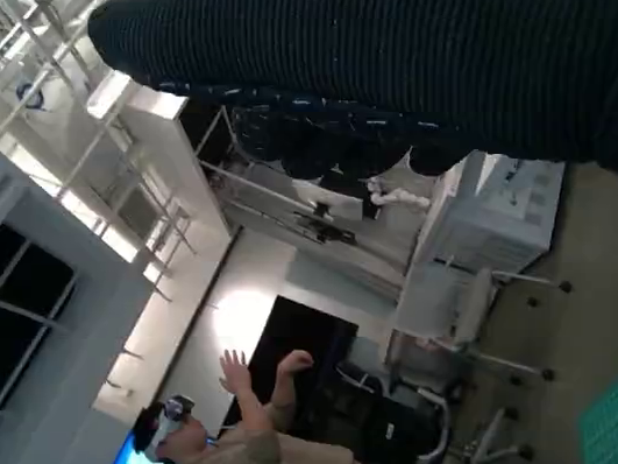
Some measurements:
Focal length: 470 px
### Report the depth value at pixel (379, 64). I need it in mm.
About 72 millimetres

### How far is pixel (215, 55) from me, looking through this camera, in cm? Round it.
About 8 centimetres

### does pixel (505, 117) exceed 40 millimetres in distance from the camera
Yes

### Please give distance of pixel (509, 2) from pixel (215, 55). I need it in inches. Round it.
About 2 inches

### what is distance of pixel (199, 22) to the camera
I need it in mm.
About 81 millimetres

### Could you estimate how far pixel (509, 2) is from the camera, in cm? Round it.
About 6 centimetres

